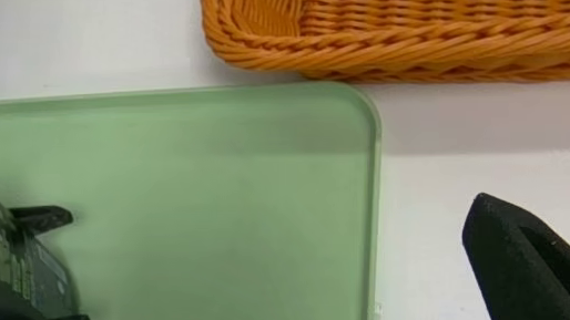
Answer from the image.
depth to the spot at pixel (138, 210): 43.3 centimetres.
the spot at pixel (26, 187) depth from viewpoint: 45.4 centimetres.
measured depth of the spot at pixel (336, 288): 39.2 centimetres.
